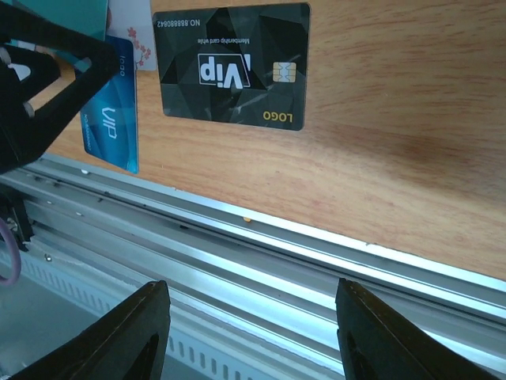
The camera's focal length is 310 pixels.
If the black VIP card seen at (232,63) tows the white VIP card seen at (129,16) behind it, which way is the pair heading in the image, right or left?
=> right
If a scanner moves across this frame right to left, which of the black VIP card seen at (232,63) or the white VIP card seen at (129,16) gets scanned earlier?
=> the black VIP card
